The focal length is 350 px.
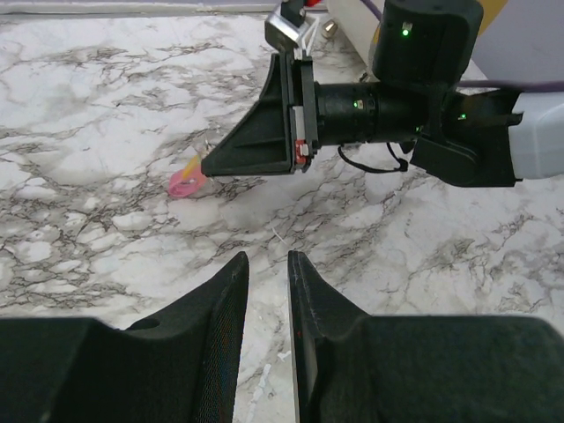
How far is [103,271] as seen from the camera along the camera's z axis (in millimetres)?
343

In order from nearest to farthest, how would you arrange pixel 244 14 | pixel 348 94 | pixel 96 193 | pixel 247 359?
1. pixel 348 94
2. pixel 247 359
3. pixel 96 193
4. pixel 244 14

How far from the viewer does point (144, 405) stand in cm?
4.6

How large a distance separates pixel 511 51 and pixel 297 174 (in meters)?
0.566

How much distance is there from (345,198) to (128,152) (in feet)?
0.916

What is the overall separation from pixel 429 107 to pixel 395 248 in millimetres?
215

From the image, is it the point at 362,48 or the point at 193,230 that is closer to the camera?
the point at 193,230

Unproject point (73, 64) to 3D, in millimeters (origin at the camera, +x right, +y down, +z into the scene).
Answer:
(-279, -200, 451)

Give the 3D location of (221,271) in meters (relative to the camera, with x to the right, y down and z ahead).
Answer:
(-0.021, 0.018, 0.114)

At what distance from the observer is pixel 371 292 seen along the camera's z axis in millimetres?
411

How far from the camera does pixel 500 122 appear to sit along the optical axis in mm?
254

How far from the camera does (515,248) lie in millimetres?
504

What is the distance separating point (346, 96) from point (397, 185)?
9.25 inches

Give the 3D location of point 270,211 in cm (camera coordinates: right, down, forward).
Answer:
(-1.8, -0.5, 42.6)

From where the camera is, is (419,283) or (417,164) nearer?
(417,164)

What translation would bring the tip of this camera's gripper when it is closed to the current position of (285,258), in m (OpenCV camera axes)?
(0.008, 0.031, 0.252)

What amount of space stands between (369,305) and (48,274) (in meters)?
0.338

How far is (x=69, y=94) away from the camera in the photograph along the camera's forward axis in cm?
42.8

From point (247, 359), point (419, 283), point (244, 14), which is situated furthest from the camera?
point (244, 14)

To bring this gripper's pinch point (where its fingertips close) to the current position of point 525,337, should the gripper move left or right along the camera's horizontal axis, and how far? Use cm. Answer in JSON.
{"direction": "right", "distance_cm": 3.0}

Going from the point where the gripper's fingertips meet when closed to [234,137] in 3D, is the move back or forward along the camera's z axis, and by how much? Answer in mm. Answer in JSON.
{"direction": "forward", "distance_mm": 161}

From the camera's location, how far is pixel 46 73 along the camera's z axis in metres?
0.434

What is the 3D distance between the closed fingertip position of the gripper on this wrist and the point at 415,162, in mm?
207

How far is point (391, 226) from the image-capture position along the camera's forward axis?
18.27 inches

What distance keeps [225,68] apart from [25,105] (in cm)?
26.3

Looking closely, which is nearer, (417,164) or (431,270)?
(417,164)

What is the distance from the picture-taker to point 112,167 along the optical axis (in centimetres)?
39.8
